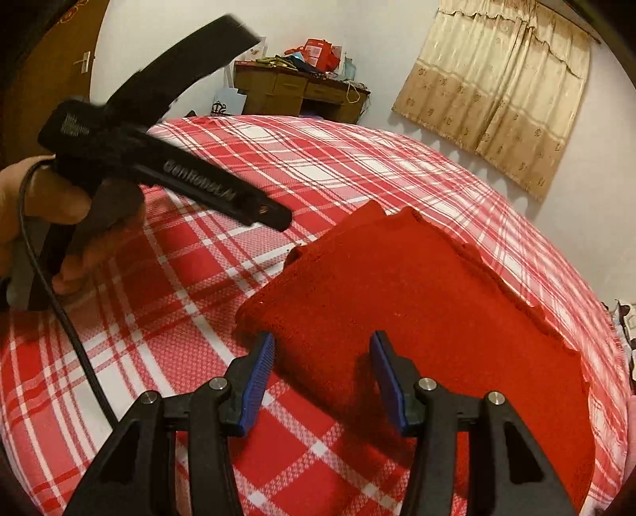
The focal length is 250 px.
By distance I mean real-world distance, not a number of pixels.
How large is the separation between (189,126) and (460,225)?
52.7 cm

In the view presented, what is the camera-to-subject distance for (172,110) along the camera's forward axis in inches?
51.70

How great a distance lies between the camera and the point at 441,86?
1.40 metres

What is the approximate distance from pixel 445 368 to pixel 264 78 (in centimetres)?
188.1

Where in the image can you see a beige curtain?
(501, 79)

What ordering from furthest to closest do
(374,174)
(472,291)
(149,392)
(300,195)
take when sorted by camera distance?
(374,174), (300,195), (472,291), (149,392)

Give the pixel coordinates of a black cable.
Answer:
(79, 349)

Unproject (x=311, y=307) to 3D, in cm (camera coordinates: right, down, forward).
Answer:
(-0.5, 1.9, 13.4)

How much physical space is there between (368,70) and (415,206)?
7.976 ft

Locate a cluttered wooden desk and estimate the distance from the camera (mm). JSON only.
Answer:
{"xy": [302, 91], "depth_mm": 1442}

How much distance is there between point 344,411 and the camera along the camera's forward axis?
108mm

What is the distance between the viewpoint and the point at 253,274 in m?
0.17

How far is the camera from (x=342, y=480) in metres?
0.08

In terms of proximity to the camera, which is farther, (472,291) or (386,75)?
(386,75)

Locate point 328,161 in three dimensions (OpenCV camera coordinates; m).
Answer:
(0.013, -0.191, 0.386)

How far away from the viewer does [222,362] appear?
11.6cm

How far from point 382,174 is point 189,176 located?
39.6 cm

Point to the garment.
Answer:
(417,310)

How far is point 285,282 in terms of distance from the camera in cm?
13.8

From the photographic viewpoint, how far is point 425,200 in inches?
15.21

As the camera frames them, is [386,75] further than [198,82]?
Yes
